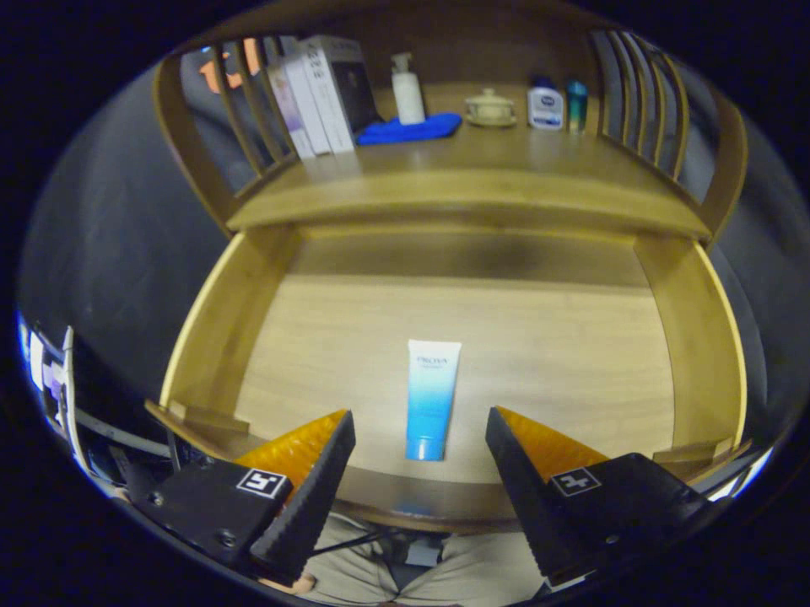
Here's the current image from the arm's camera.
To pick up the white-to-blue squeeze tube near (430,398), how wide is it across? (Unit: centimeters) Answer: About 3.9 centimeters
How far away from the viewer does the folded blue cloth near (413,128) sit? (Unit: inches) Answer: About 12.6 inches
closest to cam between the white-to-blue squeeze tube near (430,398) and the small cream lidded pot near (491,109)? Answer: The white-to-blue squeeze tube
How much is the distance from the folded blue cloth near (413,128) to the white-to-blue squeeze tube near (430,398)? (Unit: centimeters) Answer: About 40.7 centimeters
